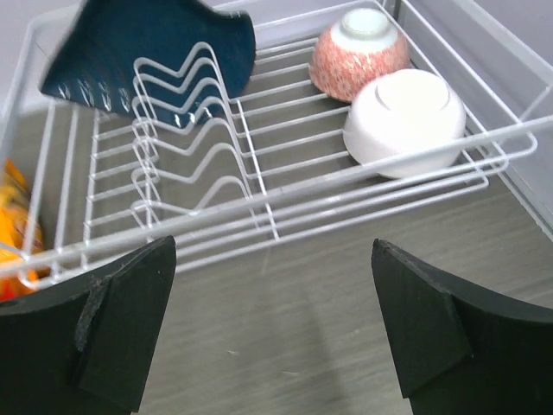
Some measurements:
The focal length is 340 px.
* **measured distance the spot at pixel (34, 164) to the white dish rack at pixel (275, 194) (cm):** 36
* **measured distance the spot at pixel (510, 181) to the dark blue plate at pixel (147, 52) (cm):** 37
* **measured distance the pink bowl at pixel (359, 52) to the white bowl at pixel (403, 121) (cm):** 11
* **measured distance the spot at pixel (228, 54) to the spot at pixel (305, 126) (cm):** 11
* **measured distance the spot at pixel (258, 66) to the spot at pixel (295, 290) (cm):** 31
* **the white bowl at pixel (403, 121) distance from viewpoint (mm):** 276
